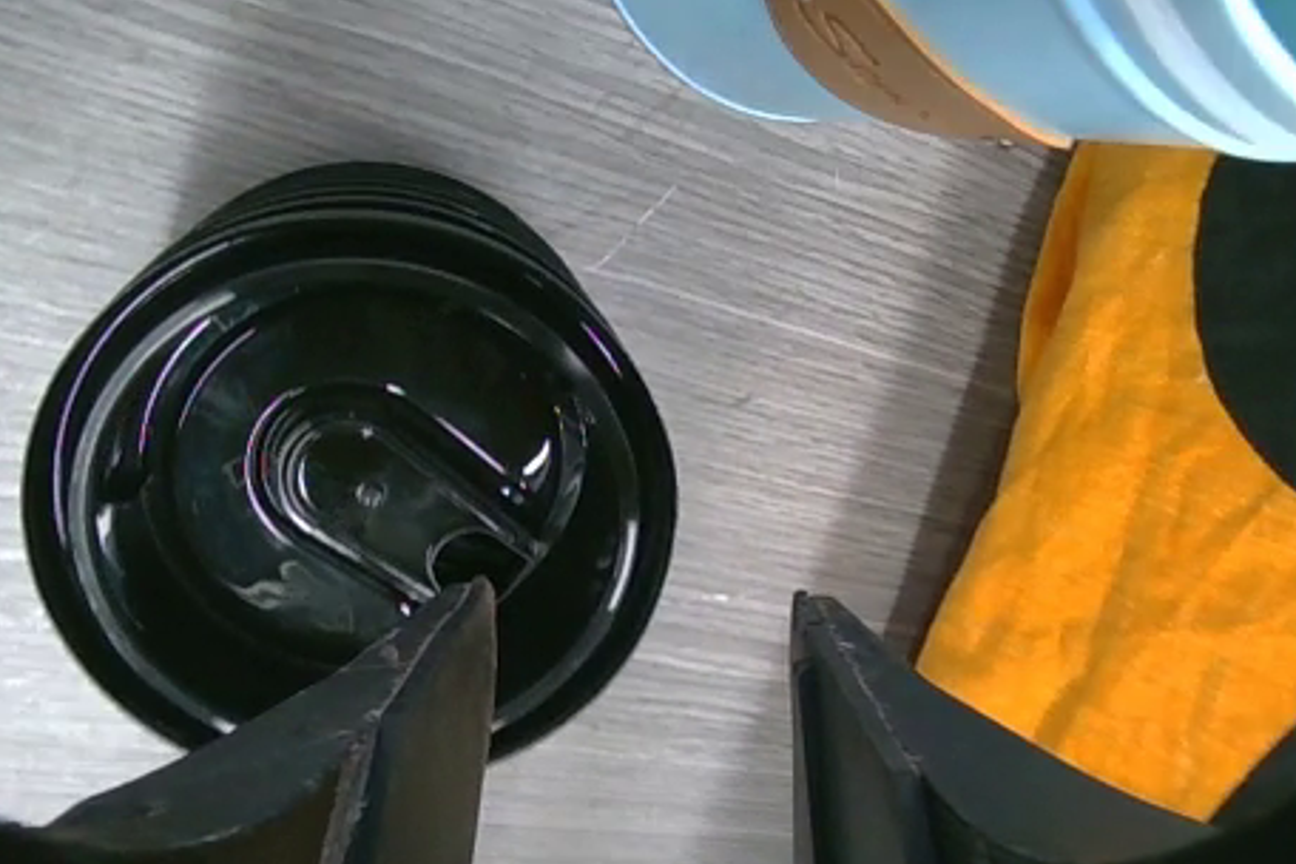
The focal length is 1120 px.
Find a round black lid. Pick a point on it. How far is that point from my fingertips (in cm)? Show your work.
Where the fingertips would meet: pixel (639, 619), depth ≈ 14.9 cm
Round black lid: pixel (356, 402), depth ≈ 16.5 cm
Ahead = object depth − fingertip depth = 16.5 − 14.9 = 1.6 cm
Right of the fingertips ≈ -4.2 cm
Down from the fingertips ≈ -3.0 cm
Straight-line distance = √(ahead² + right² + down²) = √(1.6² + (-4.2)² + (-3.0)²) = 5.4 cm
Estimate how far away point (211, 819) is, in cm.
7.1
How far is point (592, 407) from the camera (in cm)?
16.9
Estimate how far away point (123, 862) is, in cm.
4.6
